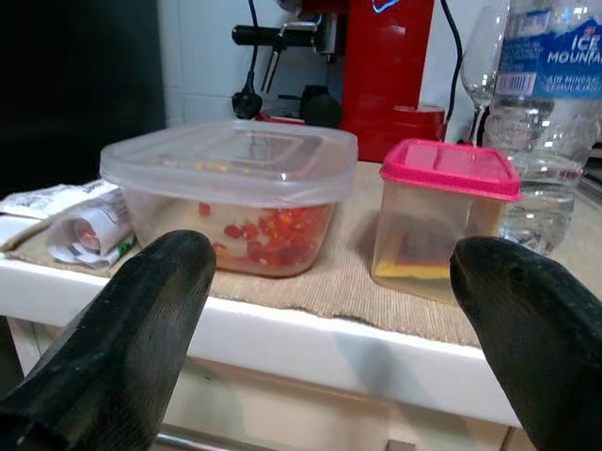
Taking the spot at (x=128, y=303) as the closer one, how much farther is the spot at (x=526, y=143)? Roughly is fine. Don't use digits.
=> seventeen centimetres
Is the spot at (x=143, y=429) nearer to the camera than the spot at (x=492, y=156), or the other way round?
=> the spot at (x=143, y=429)
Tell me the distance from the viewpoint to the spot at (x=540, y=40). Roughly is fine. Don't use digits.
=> twenty-two centimetres
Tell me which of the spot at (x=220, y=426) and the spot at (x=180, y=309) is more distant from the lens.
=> the spot at (x=220, y=426)
